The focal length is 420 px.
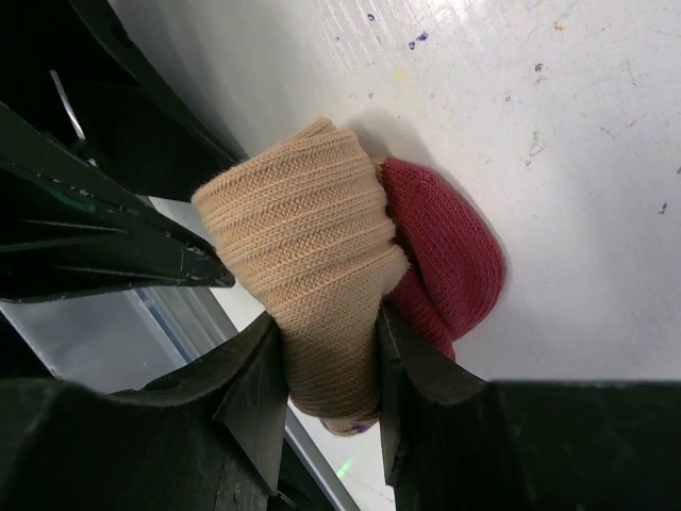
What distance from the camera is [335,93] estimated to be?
0.138 m

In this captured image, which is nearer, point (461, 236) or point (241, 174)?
point (241, 174)

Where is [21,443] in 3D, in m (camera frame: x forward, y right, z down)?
(0.033, -0.026, 0.015)

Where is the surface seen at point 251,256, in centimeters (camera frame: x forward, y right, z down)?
(11.0, -2.6, 0.1)

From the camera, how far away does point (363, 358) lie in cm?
11.7

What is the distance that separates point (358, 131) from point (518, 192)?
0.181 ft

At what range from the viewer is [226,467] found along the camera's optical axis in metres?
0.072

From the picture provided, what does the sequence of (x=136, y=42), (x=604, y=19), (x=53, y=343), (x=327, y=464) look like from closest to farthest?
(x=604, y=19) → (x=136, y=42) → (x=327, y=464) → (x=53, y=343)

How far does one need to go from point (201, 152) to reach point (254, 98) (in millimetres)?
30

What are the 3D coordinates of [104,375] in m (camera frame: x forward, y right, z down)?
(0.468, -0.276, 0.138)

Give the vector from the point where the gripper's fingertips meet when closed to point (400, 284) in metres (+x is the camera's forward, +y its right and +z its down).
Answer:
(-0.018, 0.021, -0.009)

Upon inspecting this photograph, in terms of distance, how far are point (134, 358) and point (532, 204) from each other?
37.3 centimetres

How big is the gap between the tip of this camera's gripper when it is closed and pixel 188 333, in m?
0.178

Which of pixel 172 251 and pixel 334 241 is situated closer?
pixel 334 241

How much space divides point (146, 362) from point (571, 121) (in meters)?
0.374

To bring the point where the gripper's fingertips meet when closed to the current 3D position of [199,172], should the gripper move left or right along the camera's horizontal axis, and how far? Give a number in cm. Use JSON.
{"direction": "left", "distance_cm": 5.6}

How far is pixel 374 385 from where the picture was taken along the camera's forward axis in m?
0.120

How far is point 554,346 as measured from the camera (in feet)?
0.455

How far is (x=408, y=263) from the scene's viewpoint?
13.1 cm

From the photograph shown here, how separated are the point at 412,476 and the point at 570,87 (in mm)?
95

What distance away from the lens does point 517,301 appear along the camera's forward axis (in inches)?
5.44

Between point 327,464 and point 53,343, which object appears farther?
point 53,343

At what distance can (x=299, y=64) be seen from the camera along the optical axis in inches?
5.51

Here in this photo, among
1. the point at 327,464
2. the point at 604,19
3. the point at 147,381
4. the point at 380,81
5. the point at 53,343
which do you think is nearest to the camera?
the point at 604,19

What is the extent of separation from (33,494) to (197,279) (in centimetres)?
11.5

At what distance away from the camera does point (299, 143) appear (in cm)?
11.0

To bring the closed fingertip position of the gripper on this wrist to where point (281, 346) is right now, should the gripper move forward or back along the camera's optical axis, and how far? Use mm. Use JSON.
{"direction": "back", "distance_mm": 28}
